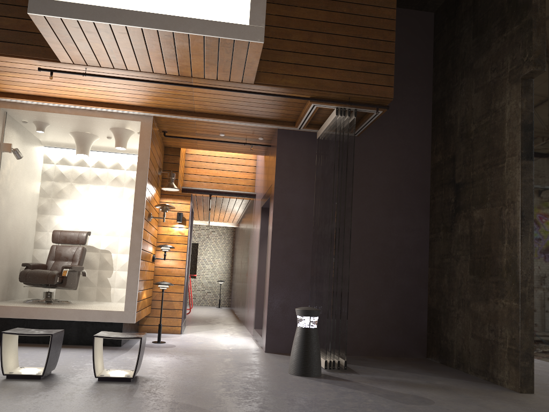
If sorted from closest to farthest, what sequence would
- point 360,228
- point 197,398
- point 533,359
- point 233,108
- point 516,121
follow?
point 197,398
point 533,359
point 516,121
point 233,108
point 360,228

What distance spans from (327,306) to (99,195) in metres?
4.38

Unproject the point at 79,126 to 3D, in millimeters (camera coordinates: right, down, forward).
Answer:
(-2696, -1430, 6568)

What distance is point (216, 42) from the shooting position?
4.29m

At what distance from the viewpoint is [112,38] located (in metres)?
4.33

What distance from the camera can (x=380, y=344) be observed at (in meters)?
6.52

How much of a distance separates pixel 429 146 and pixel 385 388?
3823 mm

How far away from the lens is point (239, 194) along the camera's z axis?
914 centimetres

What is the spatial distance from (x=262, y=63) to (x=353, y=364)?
12.0ft

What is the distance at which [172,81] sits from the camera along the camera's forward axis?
5.21 m

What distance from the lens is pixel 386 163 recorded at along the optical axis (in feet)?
22.3

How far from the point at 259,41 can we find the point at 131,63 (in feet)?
4.73

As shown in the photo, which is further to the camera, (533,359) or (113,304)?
(113,304)

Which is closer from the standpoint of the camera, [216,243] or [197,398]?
[197,398]

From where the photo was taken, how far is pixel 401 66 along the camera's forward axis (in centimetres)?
697

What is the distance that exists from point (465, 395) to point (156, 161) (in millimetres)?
5068

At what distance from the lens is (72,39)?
14.4 ft

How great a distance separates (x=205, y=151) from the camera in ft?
31.0

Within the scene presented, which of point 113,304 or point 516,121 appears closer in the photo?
point 516,121

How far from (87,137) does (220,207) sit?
165 inches

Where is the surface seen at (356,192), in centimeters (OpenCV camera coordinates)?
(116, -53, 668)

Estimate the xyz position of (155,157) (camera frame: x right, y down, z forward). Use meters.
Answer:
(-1.72, -1.04, 6.87)

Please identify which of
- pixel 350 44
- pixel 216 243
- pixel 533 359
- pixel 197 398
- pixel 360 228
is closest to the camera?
pixel 197 398
